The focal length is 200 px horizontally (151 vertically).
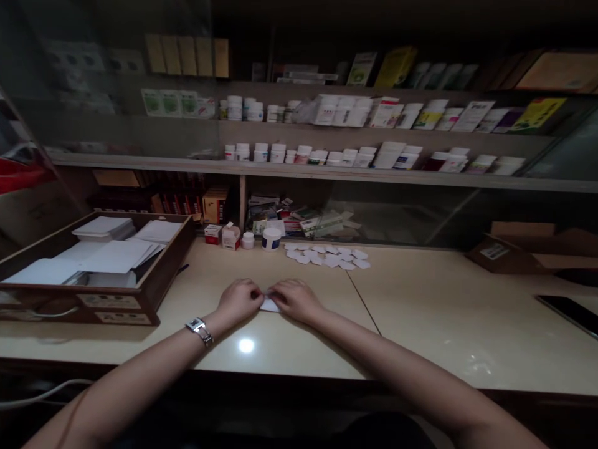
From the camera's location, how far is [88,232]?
0.40 metres

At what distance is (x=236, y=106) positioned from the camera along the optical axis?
447mm

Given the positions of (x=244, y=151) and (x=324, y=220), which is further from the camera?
(x=324, y=220)

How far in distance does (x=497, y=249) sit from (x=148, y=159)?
1002 millimetres

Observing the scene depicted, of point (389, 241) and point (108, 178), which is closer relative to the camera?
point (108, 178)

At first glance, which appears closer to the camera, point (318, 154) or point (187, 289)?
point (187, 289)

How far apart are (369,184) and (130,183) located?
0.97 meters

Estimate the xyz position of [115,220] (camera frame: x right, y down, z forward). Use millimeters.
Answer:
(-523, -13, 466)

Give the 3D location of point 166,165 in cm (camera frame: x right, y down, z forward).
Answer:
(-32.8, -19.6, 43.1)

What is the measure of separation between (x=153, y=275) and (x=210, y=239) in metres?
0.26

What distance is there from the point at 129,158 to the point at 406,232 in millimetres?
938

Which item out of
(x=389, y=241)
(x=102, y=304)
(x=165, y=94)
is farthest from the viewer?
(x=389, y=241)

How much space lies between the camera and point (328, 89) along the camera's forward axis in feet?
1.76

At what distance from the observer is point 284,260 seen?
574mm

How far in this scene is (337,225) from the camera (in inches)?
26.81

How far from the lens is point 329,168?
1.705ft

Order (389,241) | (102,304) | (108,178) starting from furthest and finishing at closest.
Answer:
(389,241), (108,178), (102,304)

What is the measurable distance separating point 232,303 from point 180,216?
369 millimetres

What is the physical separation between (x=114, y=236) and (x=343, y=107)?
696 millimetres

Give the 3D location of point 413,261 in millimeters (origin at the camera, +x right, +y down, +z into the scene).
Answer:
(328, 147, 686)

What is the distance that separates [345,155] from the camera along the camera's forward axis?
53.6 centimetres

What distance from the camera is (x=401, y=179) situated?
0.55 m

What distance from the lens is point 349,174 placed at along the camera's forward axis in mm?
529
